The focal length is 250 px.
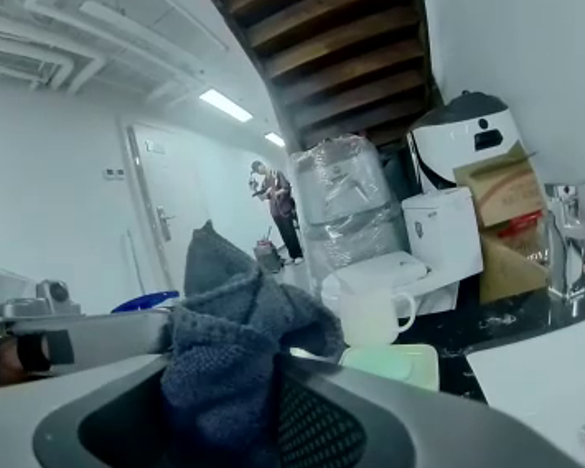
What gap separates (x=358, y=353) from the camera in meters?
0.330

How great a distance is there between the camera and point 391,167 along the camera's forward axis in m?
2.010

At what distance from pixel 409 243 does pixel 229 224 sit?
232.9 centimetres

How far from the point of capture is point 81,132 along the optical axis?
4.632 ft

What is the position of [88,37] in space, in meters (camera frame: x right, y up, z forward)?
(-1.330, 1.423, 1.080)

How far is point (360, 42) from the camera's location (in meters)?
1.536

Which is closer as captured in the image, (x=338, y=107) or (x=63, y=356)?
(x=63, y=356)

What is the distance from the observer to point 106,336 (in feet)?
0.337

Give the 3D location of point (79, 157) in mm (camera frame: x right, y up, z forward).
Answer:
(-1553, 594, 1384)

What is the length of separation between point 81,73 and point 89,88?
0.358 meters

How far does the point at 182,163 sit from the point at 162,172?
377 millimetres

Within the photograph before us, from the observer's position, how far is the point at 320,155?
1355mm

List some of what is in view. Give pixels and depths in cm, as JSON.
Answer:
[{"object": "dark grey-blue cloth", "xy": [229, 360], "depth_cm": 7.7}]

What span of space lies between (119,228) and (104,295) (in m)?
0.549

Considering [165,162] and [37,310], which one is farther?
[165,162]

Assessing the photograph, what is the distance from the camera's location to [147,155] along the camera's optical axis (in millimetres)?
2013

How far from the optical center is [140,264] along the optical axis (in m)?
1.742

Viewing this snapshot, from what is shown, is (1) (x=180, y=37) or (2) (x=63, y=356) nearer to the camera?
(2) (x=63, y=356)
